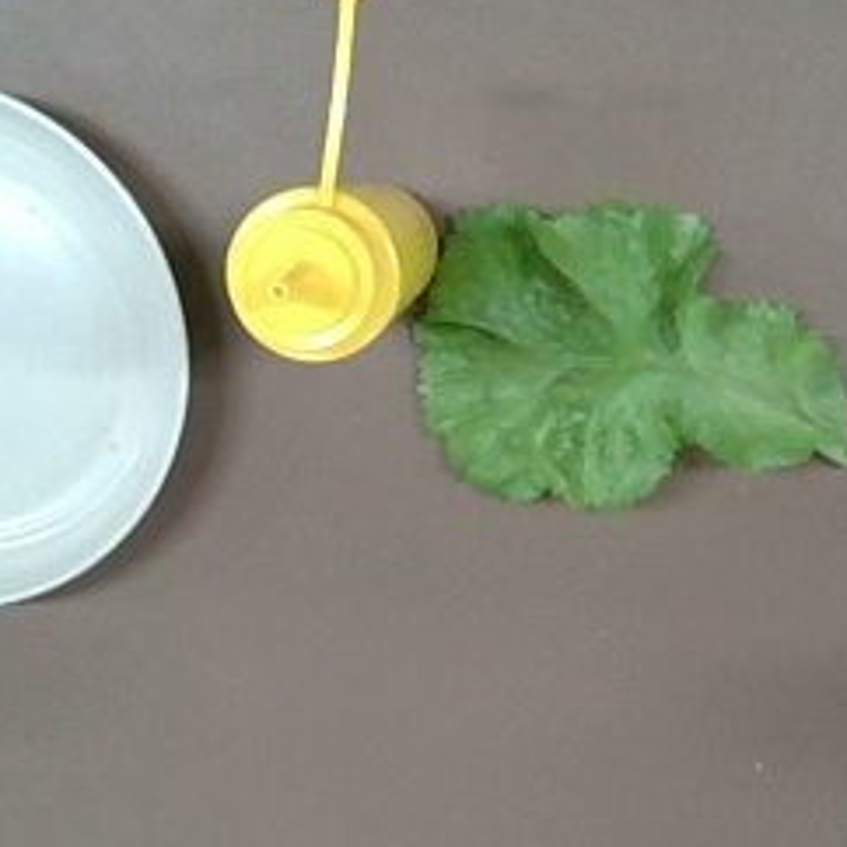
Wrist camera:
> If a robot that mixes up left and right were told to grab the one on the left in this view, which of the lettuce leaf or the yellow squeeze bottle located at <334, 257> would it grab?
the lettuce leaf
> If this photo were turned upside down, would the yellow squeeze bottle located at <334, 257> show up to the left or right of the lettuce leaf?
right
